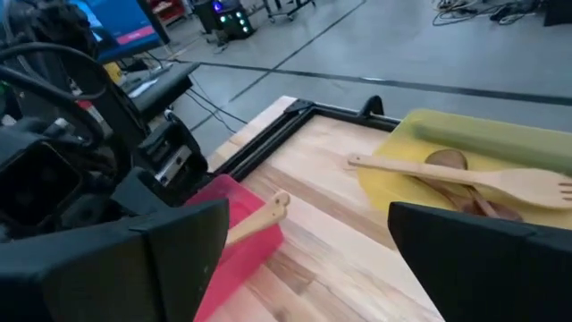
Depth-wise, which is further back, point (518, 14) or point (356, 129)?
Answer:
Point (518, 14) is farther.
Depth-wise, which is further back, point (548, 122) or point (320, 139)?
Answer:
Point (548, 122) is farther.
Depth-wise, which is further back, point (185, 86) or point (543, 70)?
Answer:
Point (543, 70) is farther.
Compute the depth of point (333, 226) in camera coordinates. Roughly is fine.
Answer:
Approximately 0.48 meters.
